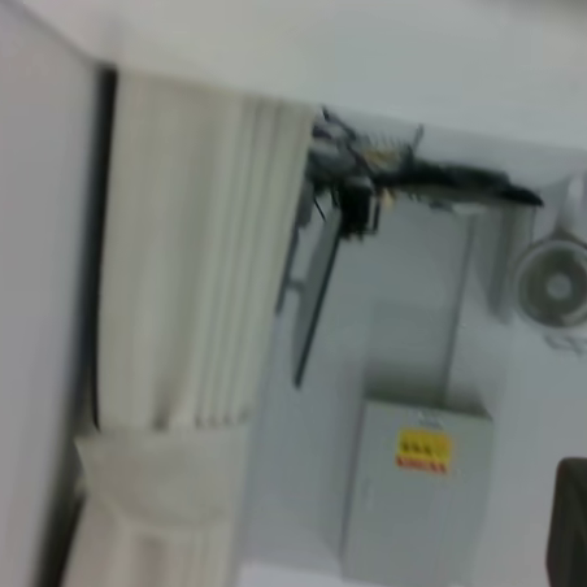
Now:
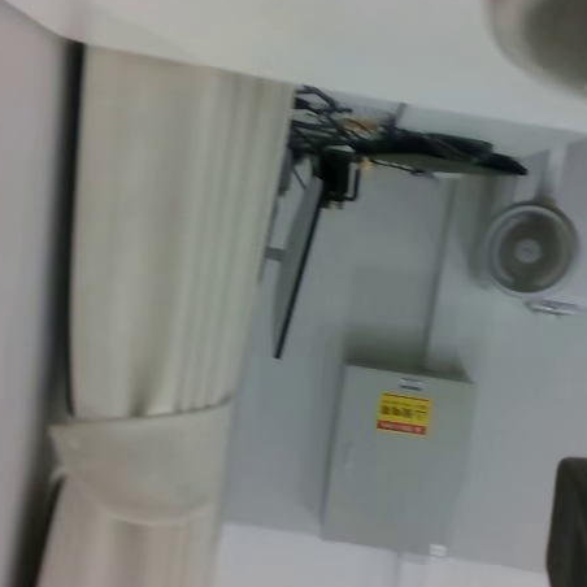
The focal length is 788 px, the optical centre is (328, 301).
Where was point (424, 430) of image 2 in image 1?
[444, 468]
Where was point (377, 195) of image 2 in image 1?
[396, 229]
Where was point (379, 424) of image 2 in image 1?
[399, 460]
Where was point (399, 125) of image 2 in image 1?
[417, 155]
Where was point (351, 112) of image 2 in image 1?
[370, 142]
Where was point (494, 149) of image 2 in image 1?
[511, 180]
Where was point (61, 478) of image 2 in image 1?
[84, 491]
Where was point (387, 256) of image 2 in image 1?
[407, 291]
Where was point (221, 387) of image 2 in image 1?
[240, 402]
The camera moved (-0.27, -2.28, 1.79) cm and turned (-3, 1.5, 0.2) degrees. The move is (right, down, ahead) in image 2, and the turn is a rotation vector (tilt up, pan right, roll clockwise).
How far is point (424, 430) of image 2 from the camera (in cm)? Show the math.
Same point in image 1: (444, 468)
Lens distortion: small
With the camera's turn undone = (444, 468) rotated by (3, -1.5, -0.2) degrees = (422, 424)
Shift in y = 424 - 430 = -6 px, too small to triangulate
Depth ≈ 297.2 cm
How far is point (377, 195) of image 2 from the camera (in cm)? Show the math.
Same point in image 1: (396, 229)
Lens distortion: small
With the camera's turn undone = (396, 229) rotated by (3, -1.5, -0.2) degrees = (375, 187)
Shift in y = 187 - 195 = -8 px, too small to triangulate
Depth ≈ 296.5 cm
